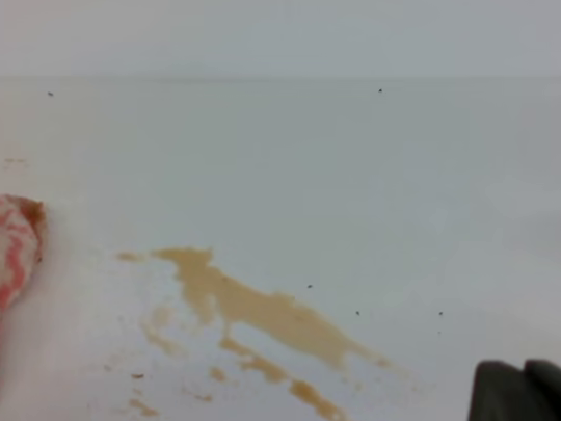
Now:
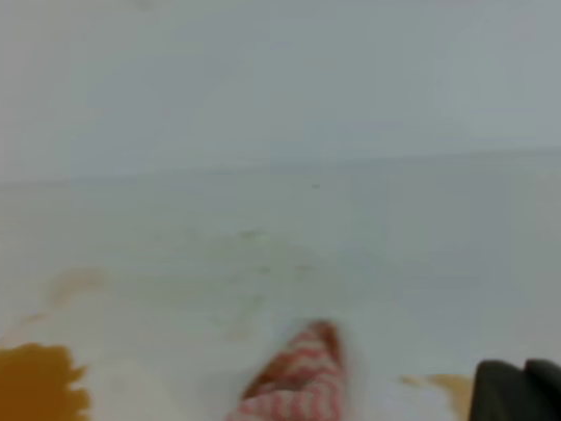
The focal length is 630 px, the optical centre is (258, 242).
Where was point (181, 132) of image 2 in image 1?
out of view
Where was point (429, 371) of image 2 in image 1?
[154, 245]
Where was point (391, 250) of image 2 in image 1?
[118, 142]
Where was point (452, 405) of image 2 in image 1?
[179, 276]
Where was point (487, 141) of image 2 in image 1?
[228, 61]
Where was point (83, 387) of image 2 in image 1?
out of view
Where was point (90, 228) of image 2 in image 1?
out of view
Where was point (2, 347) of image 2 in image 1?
out of view
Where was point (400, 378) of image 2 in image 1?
[116, 253]
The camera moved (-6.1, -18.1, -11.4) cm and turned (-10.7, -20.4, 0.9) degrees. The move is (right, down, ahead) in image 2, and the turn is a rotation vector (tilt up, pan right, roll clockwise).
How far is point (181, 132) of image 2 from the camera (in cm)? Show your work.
In image 1: out of view, so can't triangulate
Estimated depth ≈ 65.5 cm
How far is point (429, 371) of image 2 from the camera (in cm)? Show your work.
In image 1: (154, 245)
Lens distortion: small
Without the rotation = (154, 245) rotated by (10.7, 20.4, -0.9) degrees = (381, 124)
Shift in y = 124 - 371 = -247 px
Pixels from centre = 124 - 242 = -118 px
Depth = (focal length × move down - pixels from centre × move ahead) / shift = (630 × (-18.1) - (-118) × (-11.4)) / (-247) = (-11403 - 1345.2) / (-247) = -12748.2 / (-247) = 51.6 cm
